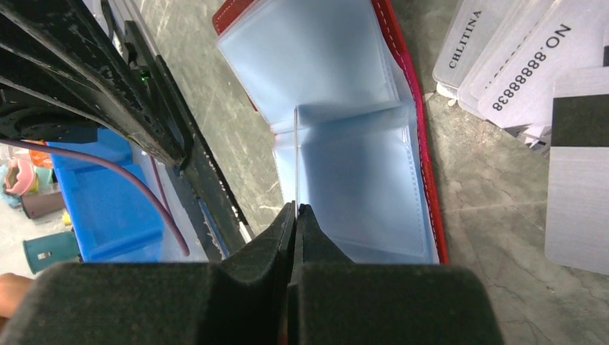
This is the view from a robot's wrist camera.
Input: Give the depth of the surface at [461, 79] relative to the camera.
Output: It's roughly 10.2 cm from the lens.
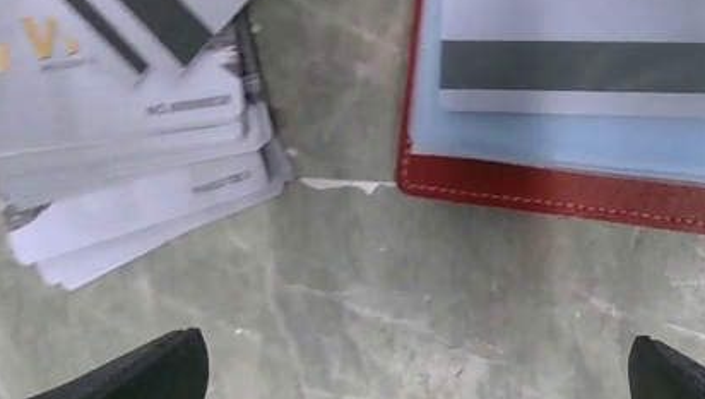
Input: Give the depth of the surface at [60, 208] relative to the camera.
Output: It's roughly 23.8 cm from the lens.
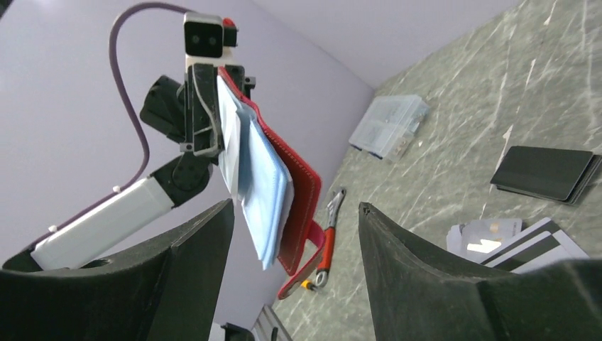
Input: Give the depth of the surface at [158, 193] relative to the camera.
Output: It's roughly 41.0 cm from the lens.
